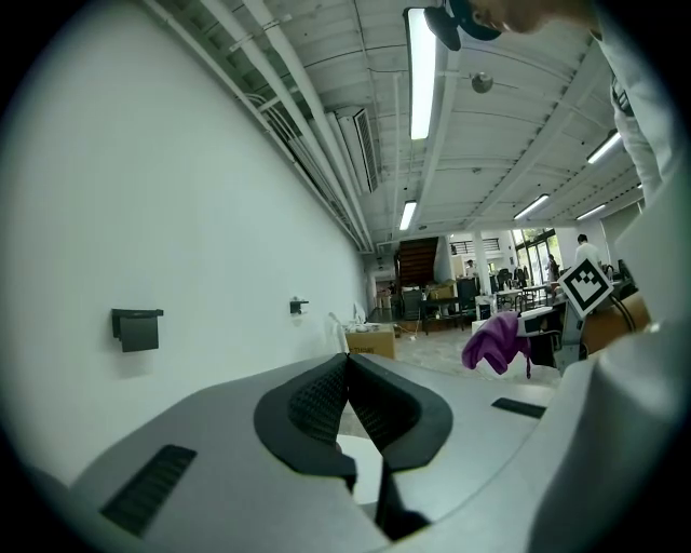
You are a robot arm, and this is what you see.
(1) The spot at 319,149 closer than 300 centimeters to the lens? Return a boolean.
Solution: true
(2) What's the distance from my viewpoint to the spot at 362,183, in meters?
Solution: around 2.143 meters
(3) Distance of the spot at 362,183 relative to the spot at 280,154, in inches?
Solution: around 47.6 inches
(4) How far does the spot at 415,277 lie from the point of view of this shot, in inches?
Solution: around 213.0 inches
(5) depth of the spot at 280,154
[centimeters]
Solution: around 132.0 centimeters
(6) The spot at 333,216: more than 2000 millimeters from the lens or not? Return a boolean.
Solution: true
